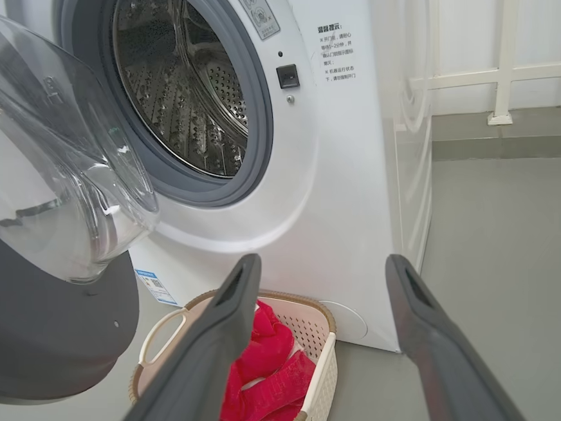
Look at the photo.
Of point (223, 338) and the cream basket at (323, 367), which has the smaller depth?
point (223, 338)
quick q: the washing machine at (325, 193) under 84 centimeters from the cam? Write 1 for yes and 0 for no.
1
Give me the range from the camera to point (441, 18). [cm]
108.8
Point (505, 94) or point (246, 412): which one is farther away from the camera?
point (505, 94)
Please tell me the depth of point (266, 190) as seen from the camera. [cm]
46.5
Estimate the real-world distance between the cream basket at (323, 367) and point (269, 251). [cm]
19.2
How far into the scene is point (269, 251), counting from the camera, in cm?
50.2
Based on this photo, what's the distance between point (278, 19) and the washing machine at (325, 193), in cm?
18.8
